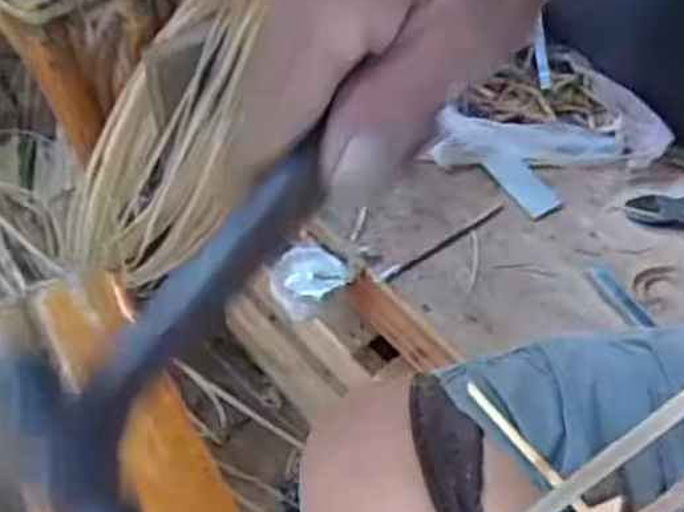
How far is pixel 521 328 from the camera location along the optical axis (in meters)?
0.567

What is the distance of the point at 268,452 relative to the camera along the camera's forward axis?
78.9cm

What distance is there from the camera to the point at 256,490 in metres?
0.758

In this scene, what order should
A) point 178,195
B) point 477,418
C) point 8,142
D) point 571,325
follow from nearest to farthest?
point 477,418, point 571,325, point 178,195, point 8,142

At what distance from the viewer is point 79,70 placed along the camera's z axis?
65.6cm

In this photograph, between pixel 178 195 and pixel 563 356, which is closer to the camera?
pixel 563 356

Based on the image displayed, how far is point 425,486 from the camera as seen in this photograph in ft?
1.380

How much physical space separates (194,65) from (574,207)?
30.9cm

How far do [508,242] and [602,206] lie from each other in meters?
0.097

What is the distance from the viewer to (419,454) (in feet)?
1.387

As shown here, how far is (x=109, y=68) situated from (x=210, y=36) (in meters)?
0.105

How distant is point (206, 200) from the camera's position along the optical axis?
65.5cm

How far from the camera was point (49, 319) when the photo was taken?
0.823 ft

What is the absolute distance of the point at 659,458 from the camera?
399 millimetres

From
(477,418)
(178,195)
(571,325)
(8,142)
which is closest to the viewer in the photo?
(477,418)

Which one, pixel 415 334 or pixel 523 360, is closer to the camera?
pixel 523 360

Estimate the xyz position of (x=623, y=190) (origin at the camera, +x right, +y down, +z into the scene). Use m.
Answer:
(0.226, -0.053, 0.648)

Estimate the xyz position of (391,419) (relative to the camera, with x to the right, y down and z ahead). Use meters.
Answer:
(0.026, 0.086, 0.433)

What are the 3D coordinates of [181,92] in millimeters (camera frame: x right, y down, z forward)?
(-119, -122, 616)

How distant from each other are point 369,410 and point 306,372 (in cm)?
25.8

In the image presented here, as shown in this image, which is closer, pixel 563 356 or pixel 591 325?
pixel 563 356

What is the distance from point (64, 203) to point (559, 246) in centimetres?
60.2

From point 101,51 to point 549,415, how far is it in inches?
17.65
